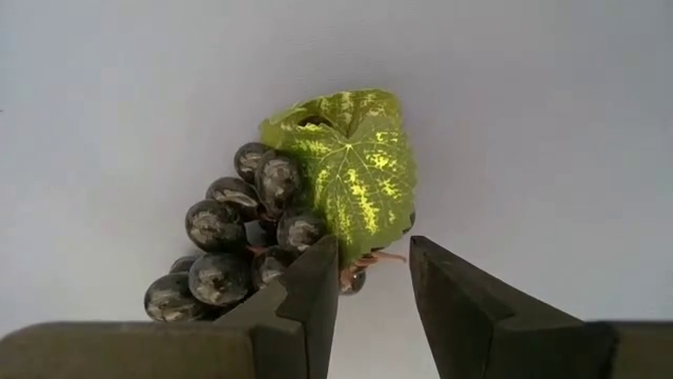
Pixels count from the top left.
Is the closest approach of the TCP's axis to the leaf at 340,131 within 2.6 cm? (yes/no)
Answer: no
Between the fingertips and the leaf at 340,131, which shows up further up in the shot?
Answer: the leaf at 340,131
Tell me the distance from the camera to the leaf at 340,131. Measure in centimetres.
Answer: 10.9 cm
